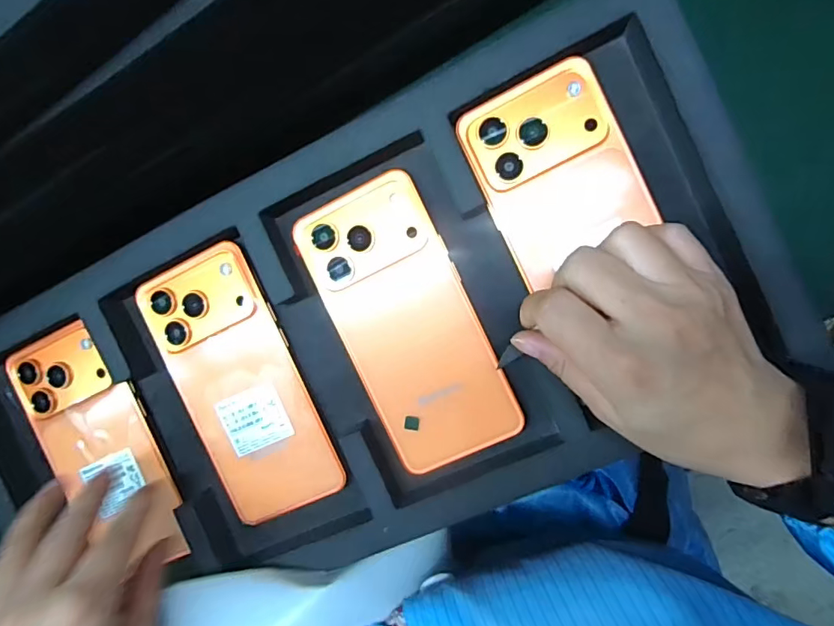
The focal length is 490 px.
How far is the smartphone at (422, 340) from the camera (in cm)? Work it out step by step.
Edges: (344, 193), (470, 455)
Real span parallel to the image plane ≈ 16.5 cm
Apparent span = sqrt((470 - 344)^2 + (455 - 193)^2) = 291 px
Depth = focal length * real span / apparent span = 490 * 16.5 / 291 = 27.8 cm
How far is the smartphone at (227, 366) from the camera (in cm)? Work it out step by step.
Edges: (182, 261), (300, 508)
Real span parallel to the image plane ≈ 16.6 cm
Apparent span = sqrt((300 - 182)^2 + (508 - 261)^2) = 274 px
Depth = focal length * real span / apparent span = 490 * 16.6 / 274 = 29.7 cm
